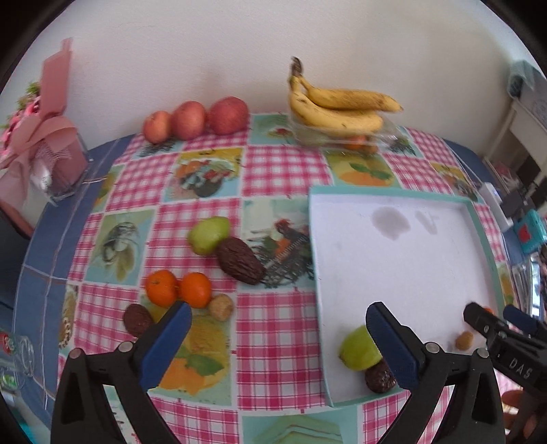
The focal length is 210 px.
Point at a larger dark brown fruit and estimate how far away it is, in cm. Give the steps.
Location: (238, 261)
Opposite edges: (219, 242), (259, 282)
Apparent size = √((259 - 219)² + (282 - 242)²) = 57 px
Physical size ≈ 5.6 cm
Depth = focal length × physical size / apparent size = 210 × 5.6 / 57 = 20.6 cm
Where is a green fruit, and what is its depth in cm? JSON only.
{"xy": [359, 353], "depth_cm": 14.7}
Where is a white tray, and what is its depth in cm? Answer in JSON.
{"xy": [416, 252], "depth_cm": 22.6}
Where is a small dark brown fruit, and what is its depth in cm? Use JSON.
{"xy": [137, 319], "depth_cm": 16.7}
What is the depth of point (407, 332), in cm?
7.3
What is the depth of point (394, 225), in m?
0.244
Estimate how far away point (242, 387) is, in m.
0.163
